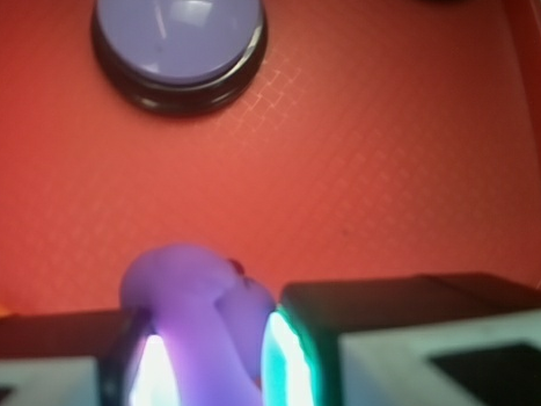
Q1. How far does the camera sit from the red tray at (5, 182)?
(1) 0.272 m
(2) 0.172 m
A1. 2

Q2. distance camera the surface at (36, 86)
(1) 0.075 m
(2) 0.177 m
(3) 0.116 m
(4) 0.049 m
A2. 2

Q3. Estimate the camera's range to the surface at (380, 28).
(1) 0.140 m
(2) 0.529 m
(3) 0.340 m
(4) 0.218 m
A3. 4

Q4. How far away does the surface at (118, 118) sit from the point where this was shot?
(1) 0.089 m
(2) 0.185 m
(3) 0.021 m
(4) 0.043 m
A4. 2

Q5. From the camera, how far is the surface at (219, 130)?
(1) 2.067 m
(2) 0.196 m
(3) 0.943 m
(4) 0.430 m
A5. 2

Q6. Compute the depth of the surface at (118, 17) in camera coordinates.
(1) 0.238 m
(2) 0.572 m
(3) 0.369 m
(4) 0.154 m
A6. 4

